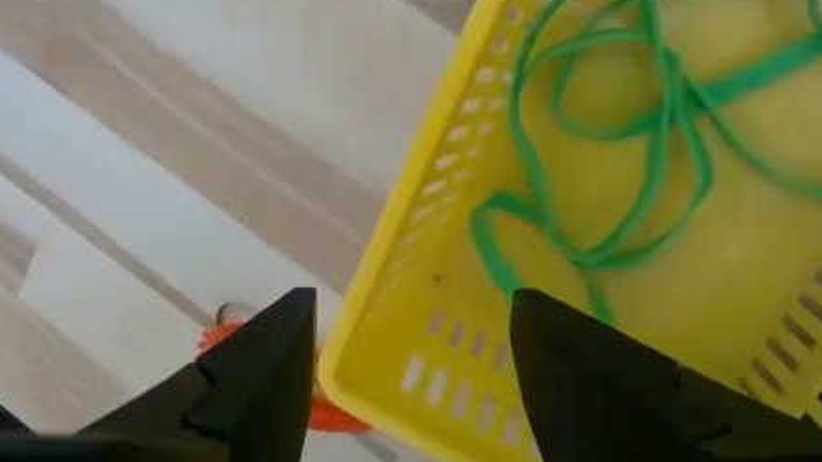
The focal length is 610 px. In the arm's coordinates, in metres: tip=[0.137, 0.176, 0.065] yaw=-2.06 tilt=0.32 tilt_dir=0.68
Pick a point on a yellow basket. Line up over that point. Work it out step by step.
Yellow basket: at (610, 83)
Going straight down, the gripper lands at: (472, 210)
Offset right in the picture ~ 0.036 m
Offset up in the picture ~ 0.037 m
Picture right, in the arm's axes = (cos(yaw), sin(yaw)) = (cos(-2.06), sin(-2.06)) = (-0.470, -0.883)
Picture up, in the arm's axes = (-sin(yaw), cos(yaw)) = (0.883, -0.470)
Move = offset right * picture right + offset up * picture up = 0.036 * (-0.470, -0.883) + 0.037 * (0.883, -0.470) = (0.016, -0.049) m
New position = tip + move = (0.137, 0.176) + (0.016, -0.049) = (0.153, 0.127) m
Distance to move = sqrt(0.016**2 + (-0.049)**2) = 0.052 m
Lined up already (within 0.02 m)? 0.052 >= 0.02, so no
